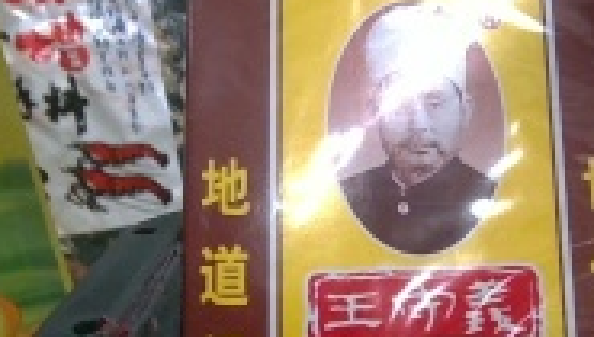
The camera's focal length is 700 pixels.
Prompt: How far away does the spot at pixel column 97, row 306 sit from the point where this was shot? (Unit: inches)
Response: 2.7 inches

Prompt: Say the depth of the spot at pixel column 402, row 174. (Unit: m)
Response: 0.079 meters

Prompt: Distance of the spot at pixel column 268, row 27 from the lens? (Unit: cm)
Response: 8.5 centimeters

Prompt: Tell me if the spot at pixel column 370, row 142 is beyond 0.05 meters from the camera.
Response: Yes

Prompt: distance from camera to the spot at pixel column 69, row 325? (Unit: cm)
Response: 6.4 centimeters

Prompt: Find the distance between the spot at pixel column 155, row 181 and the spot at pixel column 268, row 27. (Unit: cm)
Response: 21.9 centimeters

